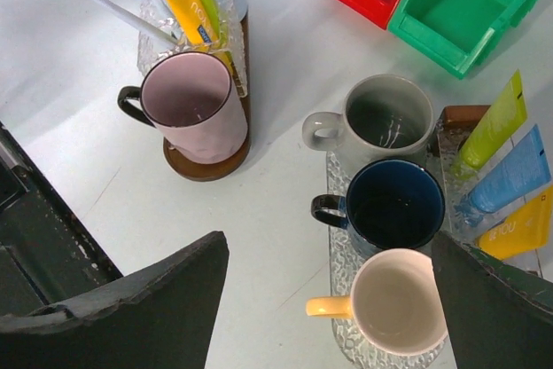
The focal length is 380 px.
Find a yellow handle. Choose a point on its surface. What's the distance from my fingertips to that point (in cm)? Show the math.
Where the fingertips would meet: at (327, 236), depth ~ 14.9 cm
Yellow handle: at (330, 307), depth ~ 29.6 cm
Forward = object depth - fingertip depth = 29.6 - 14.9 = 14.7 cm
Right of the fingertips ~ 0.1 cm
Down from the fingertips ~ 7.2 cm
Distance = sqrt(forward**2 + right**2 + down**2) = sqrt(14.7**2 + 0.1**2 + 7.2**2) = 16.4 cm
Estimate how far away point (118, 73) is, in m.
0.511
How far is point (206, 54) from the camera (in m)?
0.374
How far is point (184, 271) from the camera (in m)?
0.105
